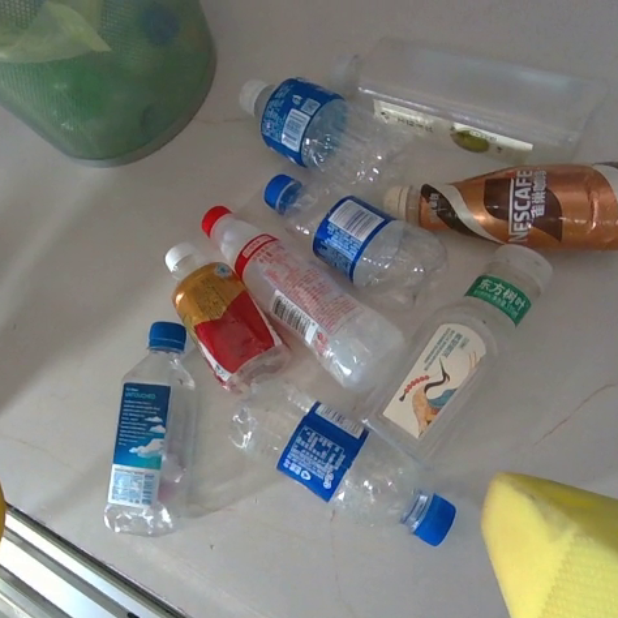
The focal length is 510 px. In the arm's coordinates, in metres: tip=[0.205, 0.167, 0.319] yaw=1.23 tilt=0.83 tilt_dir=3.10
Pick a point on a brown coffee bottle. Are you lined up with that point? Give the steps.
Brown coffee bottle: pixel (524, 207)
Going straight down, the gripper lands at: (363, 485)
Offset right in the image ≈ 0.117 m
Offset up in the image ≈ 0.177 m
Image right, in the arm's axes = (cos(yaw), sin(yaw)) = (cos(1.23), sin(1.23)) = (0.334, 0.942)
Image up, in the arm's axes = (-sin(yaw), cos(yaw)) = (-0.942, 0.334)
Move = offset right * image right + offset up * image up = 0.117 * (0.334, 0.942) + 0.177 * (-0.942, 0.334) = (-0.128, 0.169) m
New position = tip + move = (0.205, 0.167) + (-0.128, 0.169) = (0.077, 0.336) m
Distance to move = sqrt((-0.128)^2 + 0.169^2) = 0.212 m
Lined up (within 0.02 m)? 0.212 >= 0.02, so no
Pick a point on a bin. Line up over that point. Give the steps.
Bin: pixel (95, 78)
Going straight down, the gripper lands at: (363, 485)
Offset right in the image ≈ -0.187 m
Offset up in the image ≈ 0.312 m
Image right, in the arm's axes = (cos(yaw), sin(yaw)) = (cos(1.23), sin(1.23)) = (0.334, 0.942)
Image up, in the arm's axes = (-sin(yaw), cos(yaw)) = (-0.942, 0.334)
Move = offset right * image right + offset up * image up = -0.187 * (0.334, 0.942) + 0.312 * (-0.942, 0.334) = (-0.356, -0.072) m
New position = tip + move = (0.205, 0.167) + (-0.356, -0.072) = (-0.151, 0.095) m
Distance to move = sqrt((-0.356)^2 + (-0.072)^2) = 0.363 m
Lined up before moving (within 0.02 m)? 0.363 >= 0.02, so no
